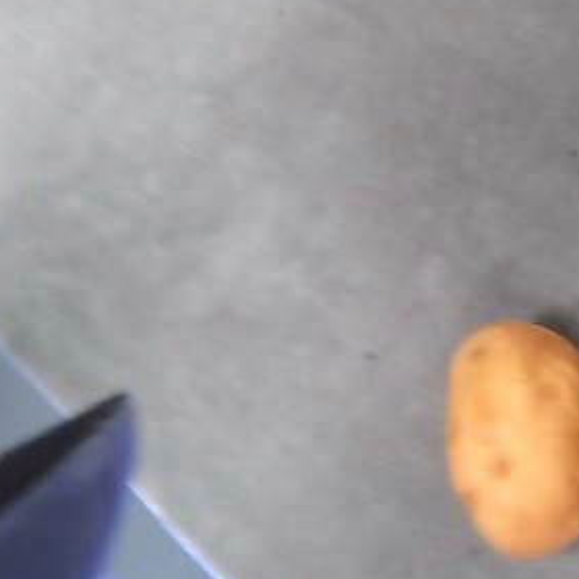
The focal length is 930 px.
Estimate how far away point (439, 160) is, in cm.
46.7
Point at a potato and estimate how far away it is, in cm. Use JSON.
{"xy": [530, 437], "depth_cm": 34.2}
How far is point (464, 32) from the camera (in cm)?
49.0
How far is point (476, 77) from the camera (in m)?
0.476
